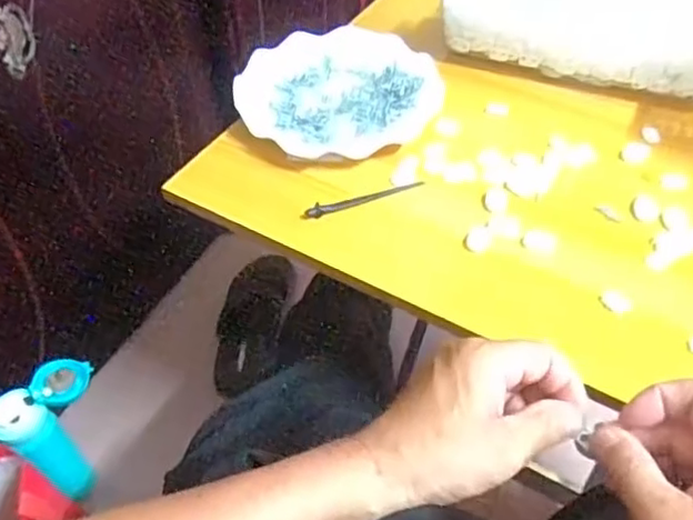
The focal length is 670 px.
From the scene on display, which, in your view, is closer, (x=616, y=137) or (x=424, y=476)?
(x=424, y=476)

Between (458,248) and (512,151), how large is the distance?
0.393ft

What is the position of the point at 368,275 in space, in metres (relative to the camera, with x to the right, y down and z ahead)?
(0.016, 0.011, 0.502)

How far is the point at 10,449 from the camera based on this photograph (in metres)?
0.72

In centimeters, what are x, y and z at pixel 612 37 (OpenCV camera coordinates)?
(24.0, -20.1, 60.3)

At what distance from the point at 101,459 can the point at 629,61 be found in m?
0.83

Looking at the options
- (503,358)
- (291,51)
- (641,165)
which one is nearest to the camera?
(503,358)

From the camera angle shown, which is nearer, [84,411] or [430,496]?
[430,496]

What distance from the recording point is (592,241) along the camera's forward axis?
0.51 metres

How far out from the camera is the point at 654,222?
521 millimetres

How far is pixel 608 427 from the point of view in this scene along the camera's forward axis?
14.09 inches

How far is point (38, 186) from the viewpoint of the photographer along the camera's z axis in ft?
2.62

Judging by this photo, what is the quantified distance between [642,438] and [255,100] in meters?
0.42

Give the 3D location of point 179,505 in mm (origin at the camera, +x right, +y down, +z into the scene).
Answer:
(-80, 117, 318)

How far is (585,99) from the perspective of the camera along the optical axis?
0.63 meters

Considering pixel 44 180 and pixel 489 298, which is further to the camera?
pixel 44 180

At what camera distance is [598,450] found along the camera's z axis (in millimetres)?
356

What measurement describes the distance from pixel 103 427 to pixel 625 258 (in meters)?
0.76

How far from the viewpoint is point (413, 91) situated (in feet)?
2.00

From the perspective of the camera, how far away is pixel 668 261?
494 mm

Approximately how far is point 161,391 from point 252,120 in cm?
54.8

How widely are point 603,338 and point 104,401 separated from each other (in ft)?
2.43

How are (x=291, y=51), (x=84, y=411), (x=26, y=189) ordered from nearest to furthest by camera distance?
(x=291, y=51), (x=26, y=189), (x=84, y=411)
